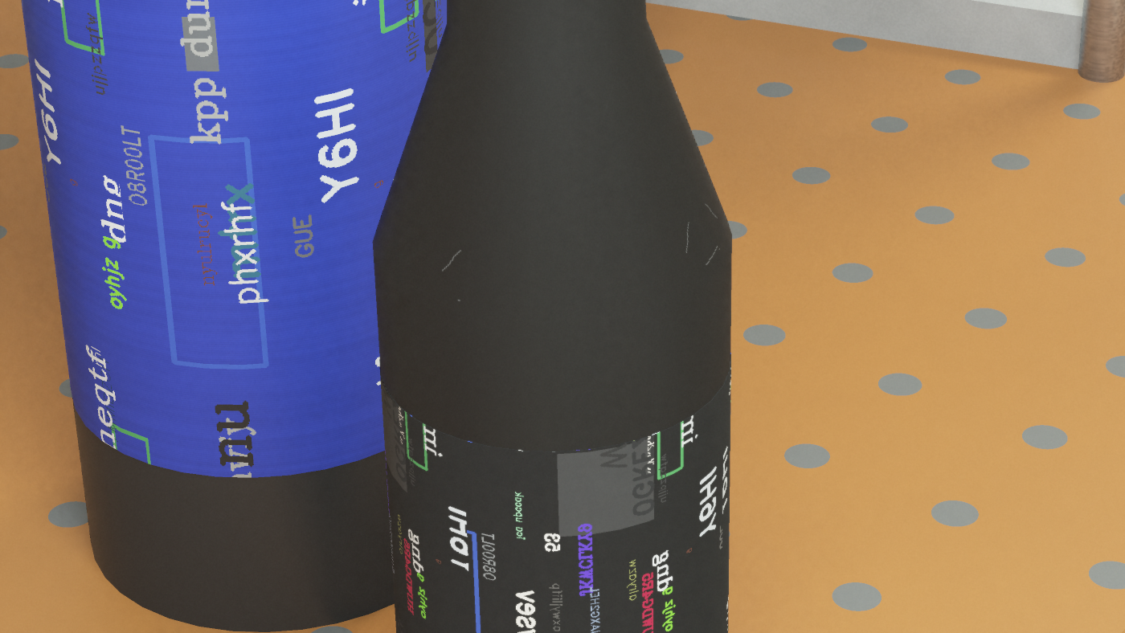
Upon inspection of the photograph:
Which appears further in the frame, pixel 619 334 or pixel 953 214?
pixel 953 214

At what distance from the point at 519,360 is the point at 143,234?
0.465 feet

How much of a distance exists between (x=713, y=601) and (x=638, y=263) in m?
0.074

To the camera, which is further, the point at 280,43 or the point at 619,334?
the point at 280,43

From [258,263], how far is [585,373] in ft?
0.436

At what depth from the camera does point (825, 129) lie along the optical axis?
2.655 ft

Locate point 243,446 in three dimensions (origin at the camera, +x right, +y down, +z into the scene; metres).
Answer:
(-0.066, 0.027, 0.577)

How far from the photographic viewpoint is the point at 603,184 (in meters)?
0.434

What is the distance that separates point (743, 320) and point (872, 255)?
50 millimetres

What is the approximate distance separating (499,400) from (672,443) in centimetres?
3.1

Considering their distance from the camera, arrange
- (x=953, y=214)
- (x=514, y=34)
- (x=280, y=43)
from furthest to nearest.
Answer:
1. (x=953, y=214)
2. (x=280, y=43)
3. (x=514, y=34)

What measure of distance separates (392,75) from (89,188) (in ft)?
0.216

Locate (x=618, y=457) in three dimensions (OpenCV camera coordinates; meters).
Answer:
(0.009, 0.023, 0.450)

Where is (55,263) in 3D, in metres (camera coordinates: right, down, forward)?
(-0.108, -0.011, 0.591)

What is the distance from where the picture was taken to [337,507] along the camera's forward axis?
589 mm

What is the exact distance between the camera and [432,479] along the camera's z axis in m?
0.460

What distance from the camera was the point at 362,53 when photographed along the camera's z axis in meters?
0.543

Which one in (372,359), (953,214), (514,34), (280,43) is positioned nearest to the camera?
(514,34)

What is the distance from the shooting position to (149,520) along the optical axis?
0.594m

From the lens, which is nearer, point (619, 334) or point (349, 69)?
point (619, 334)

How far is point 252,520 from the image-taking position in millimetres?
586

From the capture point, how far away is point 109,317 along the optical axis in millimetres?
572

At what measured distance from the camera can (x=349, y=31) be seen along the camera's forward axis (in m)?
0.539
